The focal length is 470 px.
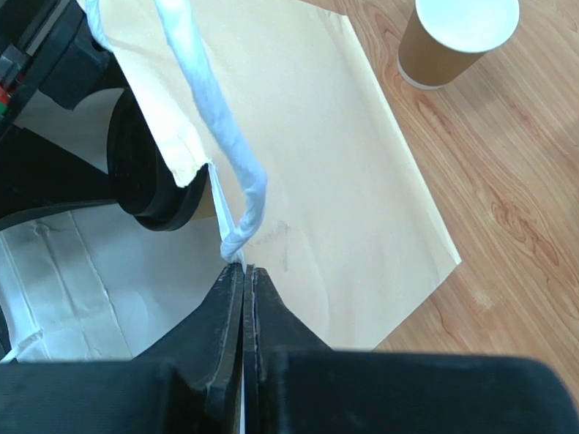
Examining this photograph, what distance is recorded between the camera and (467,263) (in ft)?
1.513

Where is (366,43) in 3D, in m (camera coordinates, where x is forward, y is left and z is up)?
(0.504, -0.079, 0.181)

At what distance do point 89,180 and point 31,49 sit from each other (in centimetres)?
10.7

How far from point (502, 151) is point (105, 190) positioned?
39.6 centimetres

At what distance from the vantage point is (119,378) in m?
0.032

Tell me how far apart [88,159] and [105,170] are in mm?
19

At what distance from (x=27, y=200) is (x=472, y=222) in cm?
39.5

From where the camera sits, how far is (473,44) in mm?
410

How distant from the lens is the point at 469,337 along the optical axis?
0.445 meters

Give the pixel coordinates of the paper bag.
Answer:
[330, 149]

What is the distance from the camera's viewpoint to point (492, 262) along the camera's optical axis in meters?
0.465

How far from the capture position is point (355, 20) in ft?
1.671

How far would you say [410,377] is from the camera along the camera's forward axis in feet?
0.112

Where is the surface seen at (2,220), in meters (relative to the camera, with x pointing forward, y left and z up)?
(0.200, 0.129, -0.002)

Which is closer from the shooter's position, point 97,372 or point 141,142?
point 97,372

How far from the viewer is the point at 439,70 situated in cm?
45.4

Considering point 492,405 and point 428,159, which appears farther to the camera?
point 428,159
